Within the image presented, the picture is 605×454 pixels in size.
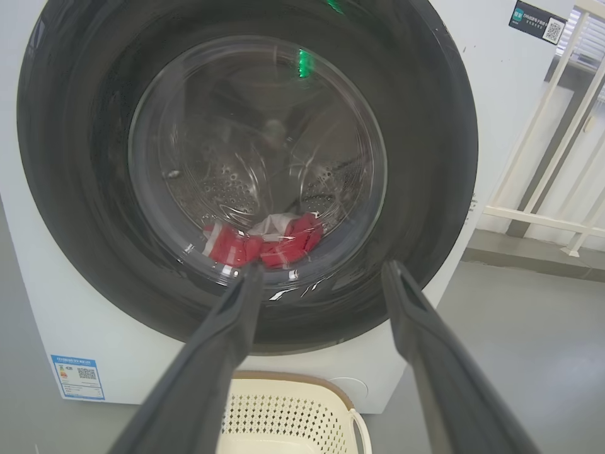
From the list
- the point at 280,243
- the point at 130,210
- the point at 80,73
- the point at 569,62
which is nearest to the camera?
the point at 80,73

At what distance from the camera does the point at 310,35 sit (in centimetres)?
27.4

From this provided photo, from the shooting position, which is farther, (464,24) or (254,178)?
(254,178)

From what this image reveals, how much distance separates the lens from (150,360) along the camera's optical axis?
48.4 cm

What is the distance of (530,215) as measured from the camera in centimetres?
135.4

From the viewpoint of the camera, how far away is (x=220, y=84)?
0.34 metres

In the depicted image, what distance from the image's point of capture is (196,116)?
0.36m

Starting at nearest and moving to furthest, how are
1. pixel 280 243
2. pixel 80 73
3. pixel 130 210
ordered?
pixel 80 73 → pixel 130 210 → pixel 280 243

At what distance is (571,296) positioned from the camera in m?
1.14

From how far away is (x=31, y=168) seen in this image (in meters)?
0.31

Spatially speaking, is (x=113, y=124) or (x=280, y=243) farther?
(x=280, y=243)

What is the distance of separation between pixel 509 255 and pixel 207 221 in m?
1.37

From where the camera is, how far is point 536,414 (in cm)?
65.4

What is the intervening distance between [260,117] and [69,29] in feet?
0.63

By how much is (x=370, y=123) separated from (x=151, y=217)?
285mm

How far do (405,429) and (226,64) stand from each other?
68.8 centimetres

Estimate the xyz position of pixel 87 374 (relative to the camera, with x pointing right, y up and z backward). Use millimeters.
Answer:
(-337, -231, -492)

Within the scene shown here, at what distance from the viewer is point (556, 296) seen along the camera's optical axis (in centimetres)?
113.4

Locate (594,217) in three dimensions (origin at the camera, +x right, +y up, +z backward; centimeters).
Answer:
(135.2, 4.1, -129.1)

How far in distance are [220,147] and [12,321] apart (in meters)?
0.66

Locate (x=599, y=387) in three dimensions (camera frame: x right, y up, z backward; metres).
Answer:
(0.799, -0.436, -0.747)

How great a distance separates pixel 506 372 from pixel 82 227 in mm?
952
